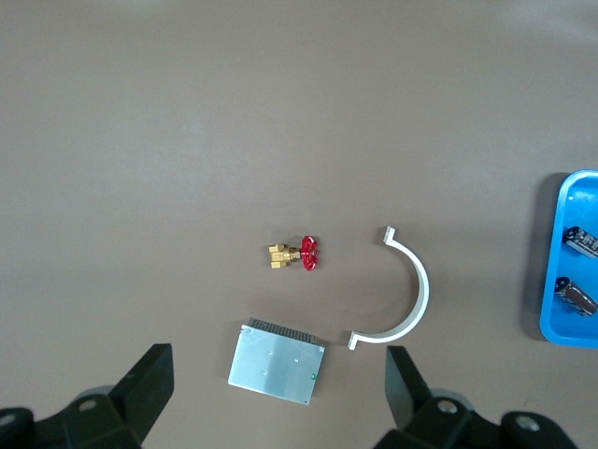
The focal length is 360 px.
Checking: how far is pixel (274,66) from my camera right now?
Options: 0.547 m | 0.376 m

0.547 m

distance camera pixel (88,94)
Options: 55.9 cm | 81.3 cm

55.9 cm

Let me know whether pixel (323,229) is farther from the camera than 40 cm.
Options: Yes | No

Yes

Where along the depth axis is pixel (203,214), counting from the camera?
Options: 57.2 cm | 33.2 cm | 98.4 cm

57.2 cm

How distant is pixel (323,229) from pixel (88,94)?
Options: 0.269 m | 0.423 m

0.423 m

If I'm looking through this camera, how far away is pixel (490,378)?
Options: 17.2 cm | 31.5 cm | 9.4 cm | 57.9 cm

57.9 cm

